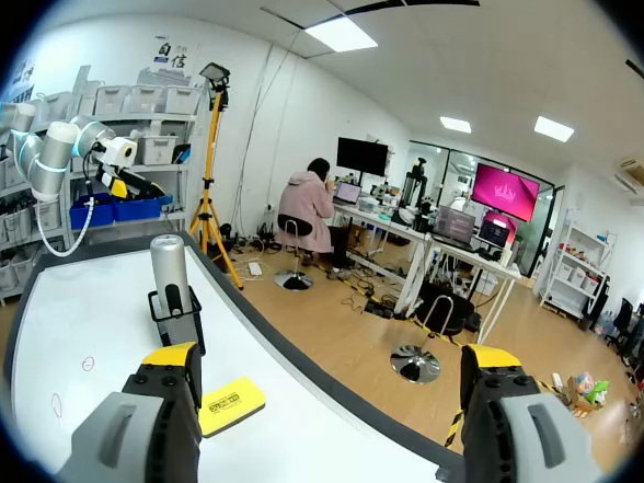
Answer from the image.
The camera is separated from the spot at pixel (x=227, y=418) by 0.20m.
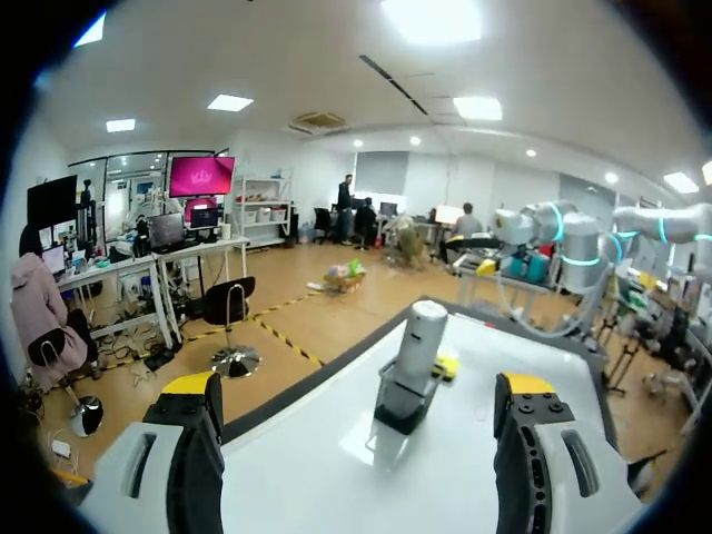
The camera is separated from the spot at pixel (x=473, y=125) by 2.95m.
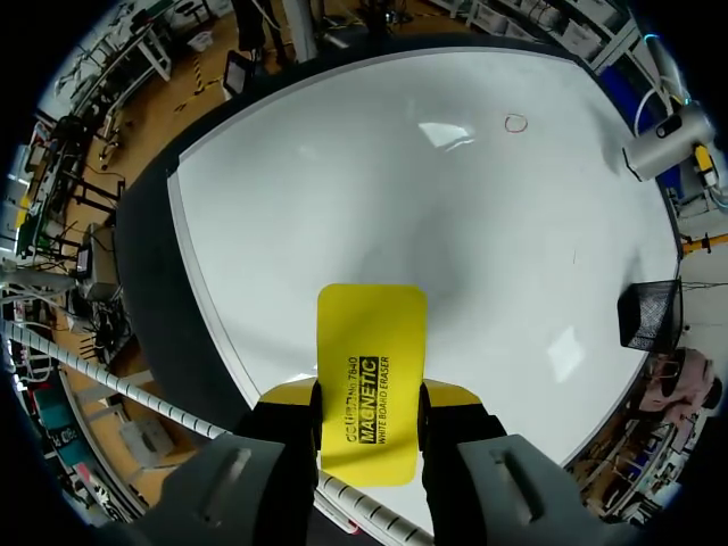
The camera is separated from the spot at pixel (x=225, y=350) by 0.17m.
